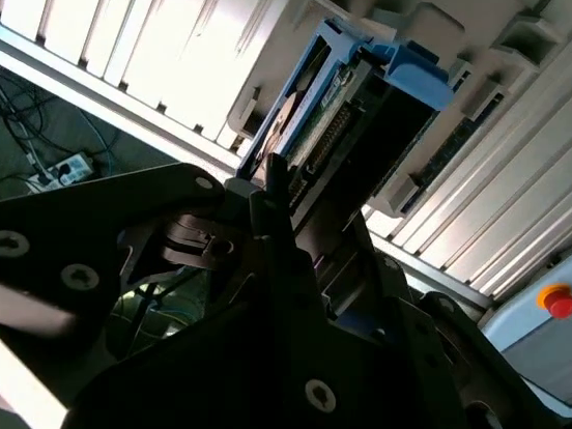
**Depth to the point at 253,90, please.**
~38.3 centimetres

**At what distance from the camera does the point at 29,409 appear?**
~6.2 centimetres

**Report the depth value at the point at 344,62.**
~15.2 centimetres

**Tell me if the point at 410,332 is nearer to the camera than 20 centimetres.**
yes

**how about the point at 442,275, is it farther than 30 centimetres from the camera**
yes

